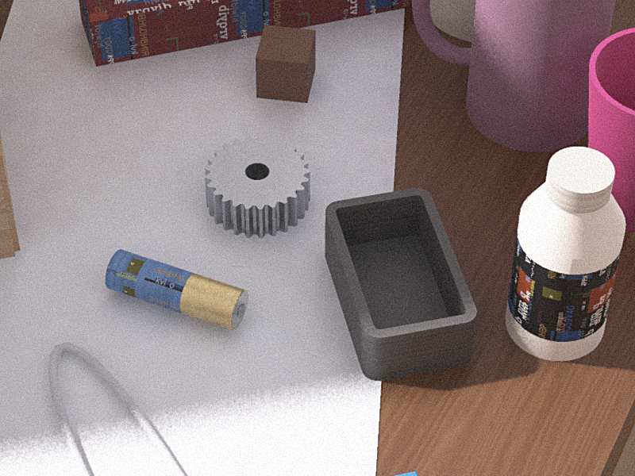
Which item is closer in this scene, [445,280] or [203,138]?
[445,280]

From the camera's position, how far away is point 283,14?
3.123ft

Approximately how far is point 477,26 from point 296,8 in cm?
13.2

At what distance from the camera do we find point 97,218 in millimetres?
856

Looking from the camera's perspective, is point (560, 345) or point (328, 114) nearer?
point (560, 345)

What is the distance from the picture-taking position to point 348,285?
78.6 centimetres

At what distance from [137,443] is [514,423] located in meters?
0.178

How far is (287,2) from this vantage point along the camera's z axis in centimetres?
94.6

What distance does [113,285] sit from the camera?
2.658 ft

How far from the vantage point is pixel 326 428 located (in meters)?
0.764

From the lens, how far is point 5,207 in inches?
32.12

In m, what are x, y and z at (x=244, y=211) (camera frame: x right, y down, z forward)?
(-0.038, -0.014, 0.835)

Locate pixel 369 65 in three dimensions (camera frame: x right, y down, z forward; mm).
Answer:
(30, -101, 941)

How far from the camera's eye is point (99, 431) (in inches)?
30.00

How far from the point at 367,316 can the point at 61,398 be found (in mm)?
151

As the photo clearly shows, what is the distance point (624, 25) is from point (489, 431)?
12.44 inches

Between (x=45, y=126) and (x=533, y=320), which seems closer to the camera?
(x=533, y=320)

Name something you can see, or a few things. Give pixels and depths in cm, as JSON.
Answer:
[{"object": "bottle", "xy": [566, 258], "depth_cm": 73.9}, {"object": "block", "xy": [285, 63], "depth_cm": 90.0}]
